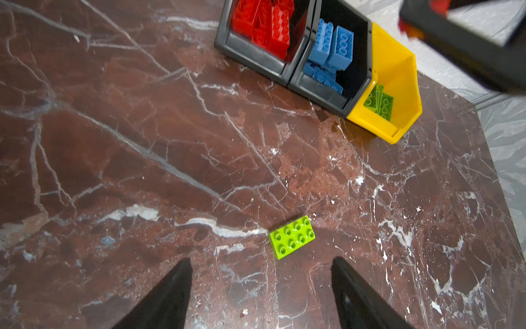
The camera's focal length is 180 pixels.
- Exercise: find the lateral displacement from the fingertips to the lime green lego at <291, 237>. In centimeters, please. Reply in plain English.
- I need to move sideways to line up with the lime green lego at <291, 237>, and the move is 4 cm right.
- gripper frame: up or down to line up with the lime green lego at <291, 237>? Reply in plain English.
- In the end effector's frame, pointing straight at the lime green lego at <291, 237> requires the gripper to move down.
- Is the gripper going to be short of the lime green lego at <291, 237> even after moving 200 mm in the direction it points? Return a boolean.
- false
